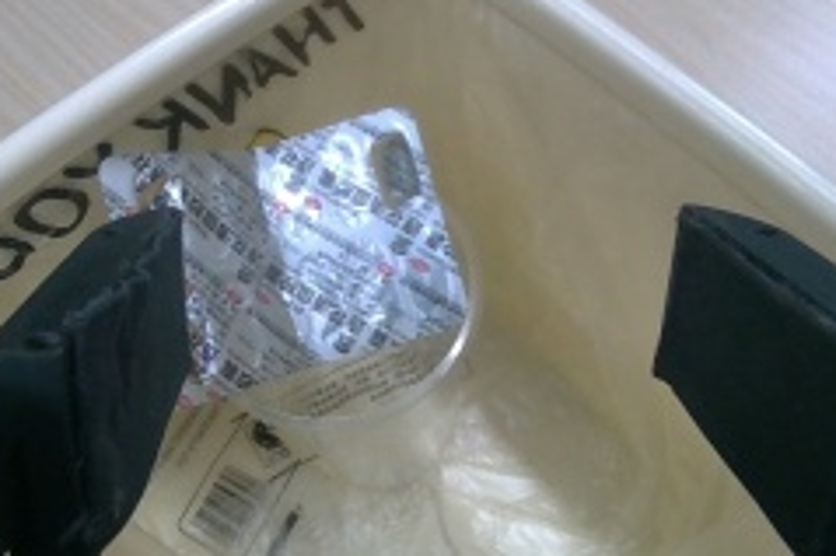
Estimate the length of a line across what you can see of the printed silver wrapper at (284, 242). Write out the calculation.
True size: about 5.4 cm
Opposite edges: (259, 152), (319, 361)
Size in pixels = sqrt((319 - 259)^2 + (361 - 152)^2) = 217 px
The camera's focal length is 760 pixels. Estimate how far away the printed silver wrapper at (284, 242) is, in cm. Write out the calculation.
Distance = focal length * true size / size in pixels = 760 * 5.4 / 217 = 18.9 cm
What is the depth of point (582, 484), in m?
0.252
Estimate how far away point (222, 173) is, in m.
0.186
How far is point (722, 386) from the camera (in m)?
0.085
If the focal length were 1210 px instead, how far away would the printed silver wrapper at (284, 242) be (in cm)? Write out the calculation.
Distance = focal length * true size / size in pixels = 1210 * 5.4 / 217 = 30.1 cm
